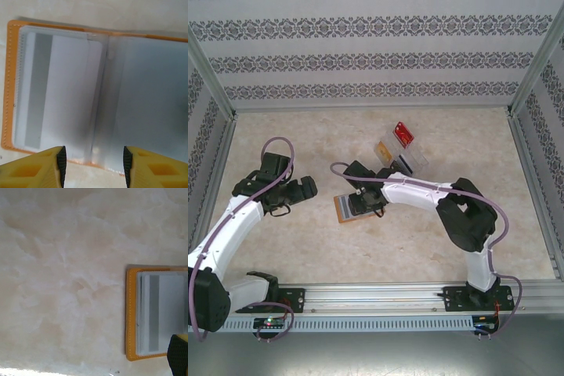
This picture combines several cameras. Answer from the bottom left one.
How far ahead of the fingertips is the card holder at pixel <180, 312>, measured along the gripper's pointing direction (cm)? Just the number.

13.0

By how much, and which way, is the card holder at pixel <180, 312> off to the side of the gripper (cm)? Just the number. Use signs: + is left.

-13.6

